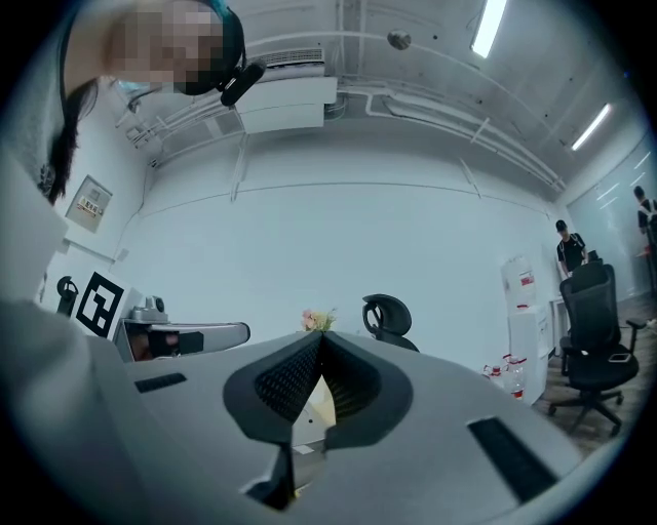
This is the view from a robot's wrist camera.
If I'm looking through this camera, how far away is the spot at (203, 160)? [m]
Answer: 1.456
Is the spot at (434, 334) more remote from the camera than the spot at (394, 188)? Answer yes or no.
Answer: no
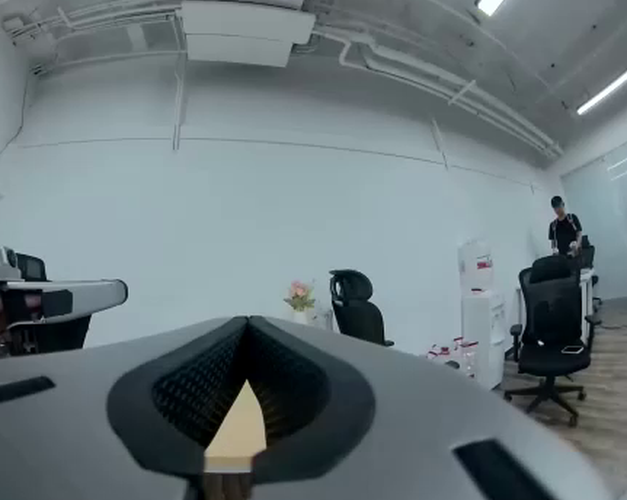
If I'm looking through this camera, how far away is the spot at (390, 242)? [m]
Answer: 1.764
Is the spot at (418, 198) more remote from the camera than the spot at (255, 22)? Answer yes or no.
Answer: yes
